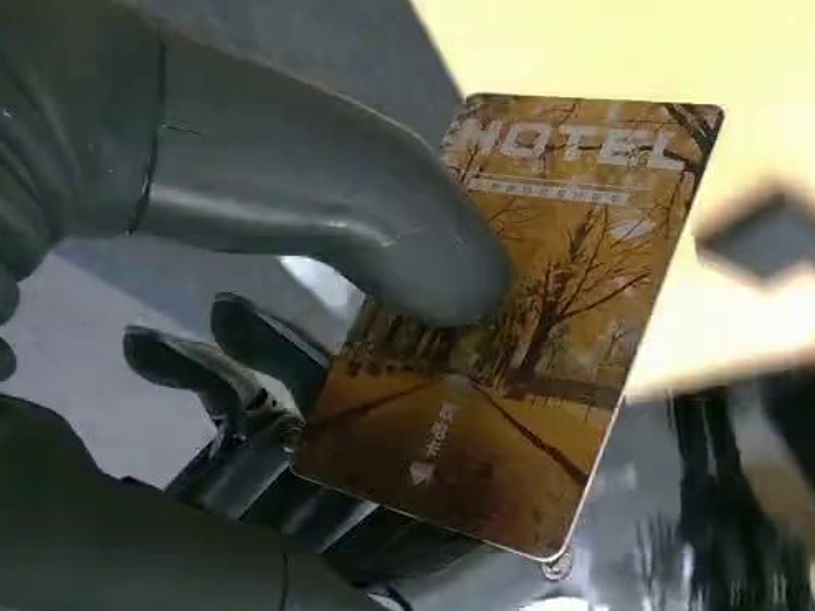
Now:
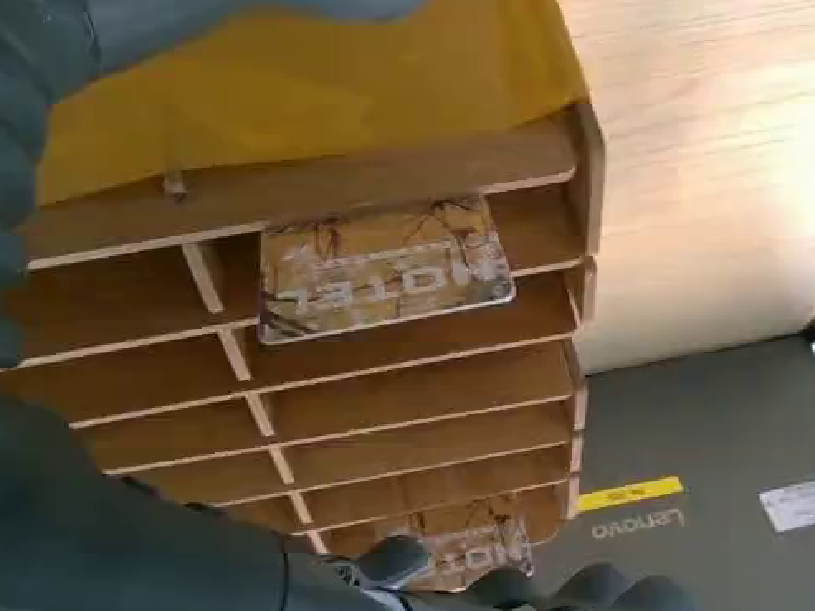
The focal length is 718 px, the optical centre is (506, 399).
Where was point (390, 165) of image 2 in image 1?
out of view
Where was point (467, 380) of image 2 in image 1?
out of view
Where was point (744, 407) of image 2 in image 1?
out of view
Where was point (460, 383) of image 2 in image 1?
out of view
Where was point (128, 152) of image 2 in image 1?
out of view
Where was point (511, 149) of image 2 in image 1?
out of view
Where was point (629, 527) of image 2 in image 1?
out of view
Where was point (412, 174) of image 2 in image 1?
out of view
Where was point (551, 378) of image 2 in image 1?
out of view
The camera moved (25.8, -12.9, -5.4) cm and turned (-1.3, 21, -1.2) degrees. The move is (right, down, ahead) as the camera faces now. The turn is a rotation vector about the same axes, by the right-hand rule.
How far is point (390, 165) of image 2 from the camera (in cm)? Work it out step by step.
Match in image 1: out of view, so can't triangulate
Estimated depth ≈ 17.8 cm
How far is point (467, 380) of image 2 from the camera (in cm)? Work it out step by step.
Match in image 1: out of view, so can't triangulate
Estimated depth ≈ 23.9 cm
